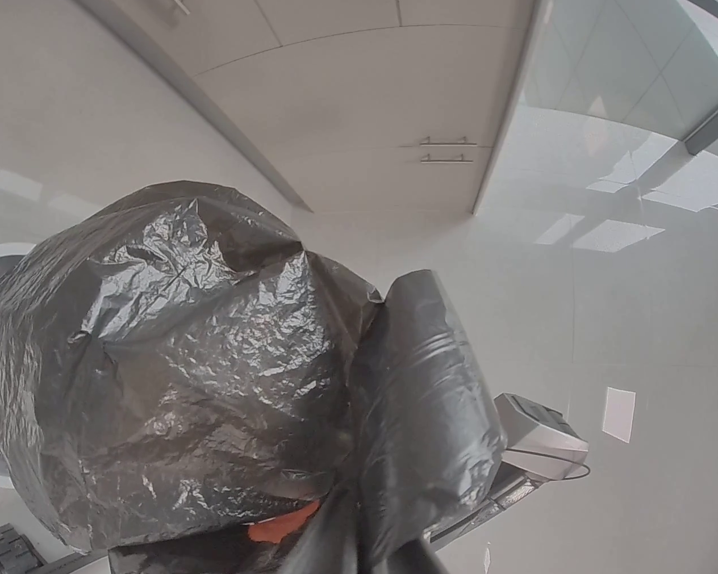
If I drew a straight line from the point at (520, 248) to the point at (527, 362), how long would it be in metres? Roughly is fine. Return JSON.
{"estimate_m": 0.43}
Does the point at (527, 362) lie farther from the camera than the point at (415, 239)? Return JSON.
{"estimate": false}
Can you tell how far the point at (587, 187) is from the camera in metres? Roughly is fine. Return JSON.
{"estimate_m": 1.03}
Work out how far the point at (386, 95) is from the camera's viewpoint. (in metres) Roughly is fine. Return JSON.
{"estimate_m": 0.62}
